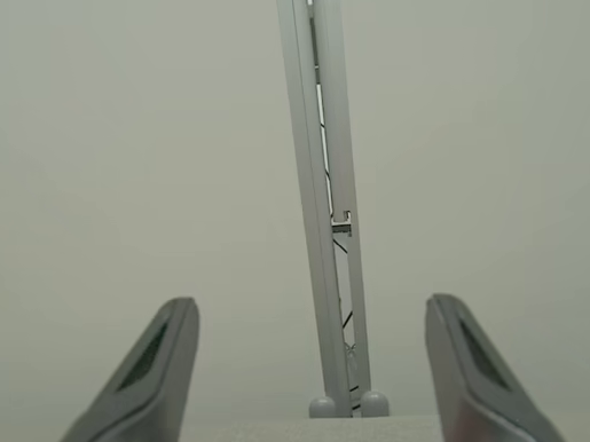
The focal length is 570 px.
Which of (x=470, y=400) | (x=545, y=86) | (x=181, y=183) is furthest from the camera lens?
(x=181, y=183)

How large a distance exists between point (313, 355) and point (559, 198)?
0.361 meters

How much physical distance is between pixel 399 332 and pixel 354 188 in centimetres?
19.6

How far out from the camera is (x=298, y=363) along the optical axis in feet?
2.458

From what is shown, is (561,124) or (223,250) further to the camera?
(223,250)

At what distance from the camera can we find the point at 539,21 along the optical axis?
62.3 cm

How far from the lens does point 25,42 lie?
701 mm

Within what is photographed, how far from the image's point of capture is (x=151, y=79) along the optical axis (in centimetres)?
69.2

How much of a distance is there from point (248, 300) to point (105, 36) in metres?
0.372

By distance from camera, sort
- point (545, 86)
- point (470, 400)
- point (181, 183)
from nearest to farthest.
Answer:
point (470, 400), point (545, 86), point (181, 183)

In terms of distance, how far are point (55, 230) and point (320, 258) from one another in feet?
1.151

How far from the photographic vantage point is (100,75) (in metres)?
0.699

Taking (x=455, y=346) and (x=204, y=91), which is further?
(x=204, y=91)

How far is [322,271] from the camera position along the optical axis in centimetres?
71.9

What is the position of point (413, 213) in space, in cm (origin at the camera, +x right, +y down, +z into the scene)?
(14.4, -0.9, 69.2)

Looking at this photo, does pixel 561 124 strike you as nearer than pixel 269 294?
Yes

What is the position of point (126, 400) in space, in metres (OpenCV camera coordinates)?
(-0.024, 0.026, 0.082)

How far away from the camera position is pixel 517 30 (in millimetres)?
628

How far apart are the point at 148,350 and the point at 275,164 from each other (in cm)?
60.9

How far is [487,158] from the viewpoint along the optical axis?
0.664 m

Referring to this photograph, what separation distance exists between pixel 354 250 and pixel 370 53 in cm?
23.9

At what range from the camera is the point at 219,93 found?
0.686 metres

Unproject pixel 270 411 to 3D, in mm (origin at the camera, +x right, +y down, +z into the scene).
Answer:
(-32, 258, 769)
